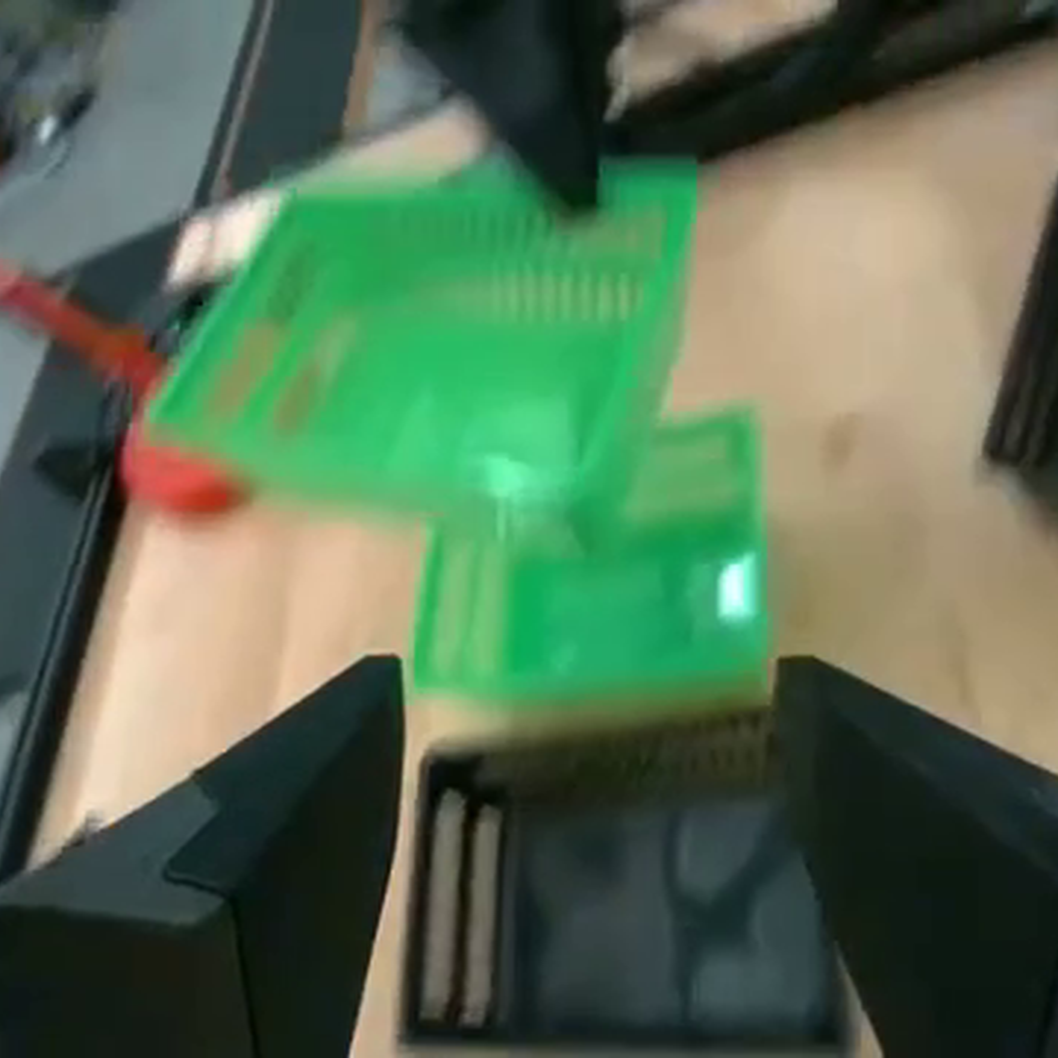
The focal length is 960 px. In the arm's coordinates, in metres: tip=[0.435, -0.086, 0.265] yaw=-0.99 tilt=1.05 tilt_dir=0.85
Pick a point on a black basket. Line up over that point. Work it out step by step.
Black basket: pixel (615, 921)
Going straight down, the gripper lands at: (909, 1044)
Offset right in the image ~ -0.098 m
Offset up in the image ~ 0.050 m
Image right, in the arm's axes = (cos(yaw), sin(yaw)) = (cos(-0.99), sin(-0.99)) = (0.549, -0.836)
Image up, in the arm's axes = (-sin(yaw), cos(yaw)) = (0.836, 0.549)
Move = offset right * image right + offset up * image up = -0.098 * (0.549, -0.836) + 0.050 * (0.836, 0.549) = (-0.012, 0.109) m
Goal = tip + move = (0.435, -0.086) + (-0.012, 0.109) = (0.423, 0.023) m
Distance to move = sqrt((-0.012)**2 + 0.109**2) = 0.110 m
Already lined up (within 0.02 m)? 0.110 >= 0.02, so no
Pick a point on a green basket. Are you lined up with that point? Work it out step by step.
Green basket: pixel (630, 618)
Going straight down, the gripper lands at: (909, 1044)
Offset right in the image ~ -0.080 m
Offset up in the image ~ 0.181 m
Image right, in the arm's axes = (cos(yaw), sin(yaw)) = (cos(-0.99), sin(-0.99)) = (0.549, -0.836)
Image up, in the arm's axes = (-sin(yaw), cos(yaw)) = (0.836, 0.549)
Move = offset right * image right + offset up * image up = -0.080 * (0.549, -0.836) + 0.181 * (0.836, 0.549) = (0.107, 0.166) m
Goal = tip + move = (0.435, -0.086) + (0.107, 0.166) = (0.542, 0.080) m
Distance to move = sqrt(0.107**2 + 0.166**2) = 0.197 m
Lined up (within 0.02 m)? 0.197 >= 0.02, so no
